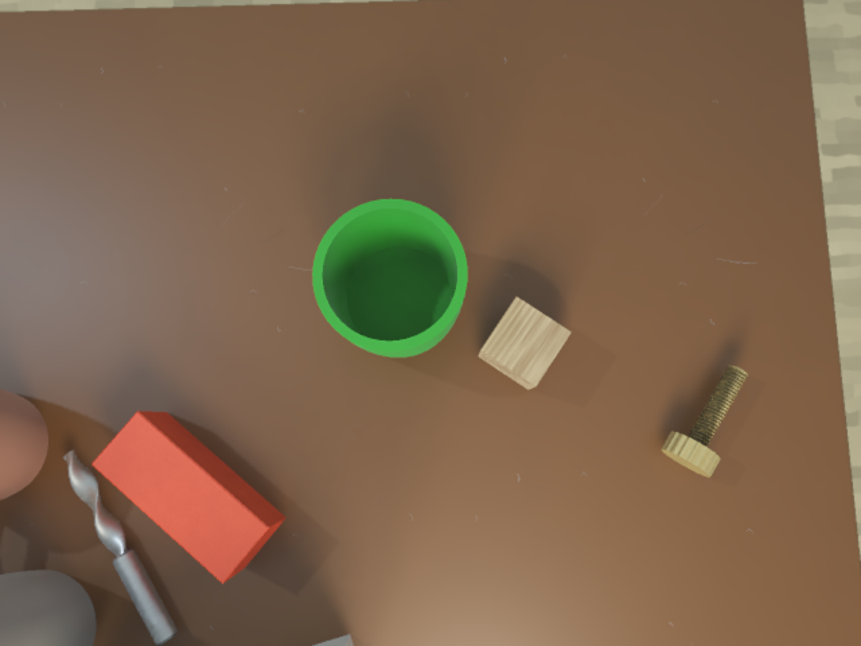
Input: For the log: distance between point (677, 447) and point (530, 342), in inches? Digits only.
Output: 4
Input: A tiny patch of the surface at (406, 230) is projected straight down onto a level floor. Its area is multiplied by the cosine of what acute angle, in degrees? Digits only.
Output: 87
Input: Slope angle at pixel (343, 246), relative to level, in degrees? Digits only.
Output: 88
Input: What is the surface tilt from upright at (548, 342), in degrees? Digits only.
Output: 90
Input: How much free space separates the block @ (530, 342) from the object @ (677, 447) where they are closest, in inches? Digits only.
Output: 3
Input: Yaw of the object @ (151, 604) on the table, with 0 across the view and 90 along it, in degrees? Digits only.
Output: 58
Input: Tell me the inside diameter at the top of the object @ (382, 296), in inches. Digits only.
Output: 3
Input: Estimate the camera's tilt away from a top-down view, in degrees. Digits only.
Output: 9
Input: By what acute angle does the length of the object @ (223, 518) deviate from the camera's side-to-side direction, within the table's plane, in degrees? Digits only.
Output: 40
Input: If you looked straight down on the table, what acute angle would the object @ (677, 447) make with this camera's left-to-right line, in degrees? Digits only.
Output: 58
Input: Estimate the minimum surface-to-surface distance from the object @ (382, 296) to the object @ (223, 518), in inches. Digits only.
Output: 4
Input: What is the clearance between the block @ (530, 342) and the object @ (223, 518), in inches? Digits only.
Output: 6
